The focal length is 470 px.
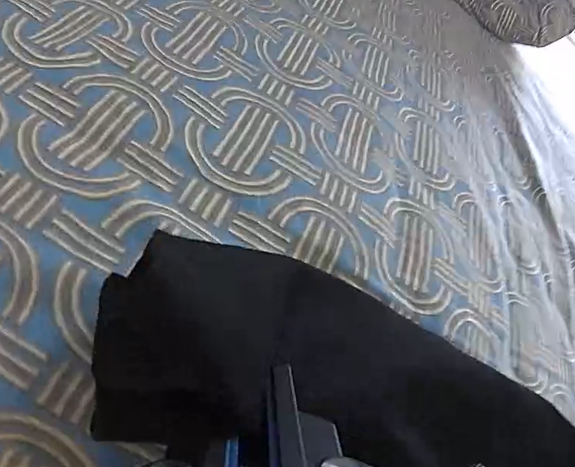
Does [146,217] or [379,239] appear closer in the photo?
[146,217]

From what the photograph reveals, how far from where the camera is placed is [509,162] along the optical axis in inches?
16.46

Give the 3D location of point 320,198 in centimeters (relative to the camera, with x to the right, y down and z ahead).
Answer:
(1.8, -1.9, 25.3)

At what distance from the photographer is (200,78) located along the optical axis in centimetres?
25.3

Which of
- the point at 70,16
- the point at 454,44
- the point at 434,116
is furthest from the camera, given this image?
the point at 454,44

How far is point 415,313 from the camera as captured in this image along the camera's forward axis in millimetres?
249

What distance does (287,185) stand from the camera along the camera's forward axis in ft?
0.81

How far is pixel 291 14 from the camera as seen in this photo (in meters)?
0.34

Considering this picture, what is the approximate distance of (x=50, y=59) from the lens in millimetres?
204

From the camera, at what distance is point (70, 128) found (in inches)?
7.67

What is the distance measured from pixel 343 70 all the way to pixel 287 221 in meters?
0.16

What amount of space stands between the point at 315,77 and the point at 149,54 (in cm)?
11.7

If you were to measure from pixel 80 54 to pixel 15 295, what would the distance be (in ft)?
0.44

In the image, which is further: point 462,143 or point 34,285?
point 462,143

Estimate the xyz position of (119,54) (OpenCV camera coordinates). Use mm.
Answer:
(-89, -99, 231)

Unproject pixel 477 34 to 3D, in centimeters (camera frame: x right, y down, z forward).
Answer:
(26.7, -28.0, 57.9)

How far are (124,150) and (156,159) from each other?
0.02 metres

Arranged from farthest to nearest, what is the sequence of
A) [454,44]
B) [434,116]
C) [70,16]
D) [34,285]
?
1. [454,44]
2. [434,116]
3. [70,16]
4. [34,285]

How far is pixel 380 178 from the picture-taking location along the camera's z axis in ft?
0.96

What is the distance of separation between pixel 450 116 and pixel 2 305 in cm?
37.5

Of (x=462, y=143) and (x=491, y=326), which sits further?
(x=462, y=143)

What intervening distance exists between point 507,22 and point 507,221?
410 millimetres

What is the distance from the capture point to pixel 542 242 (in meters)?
0.38
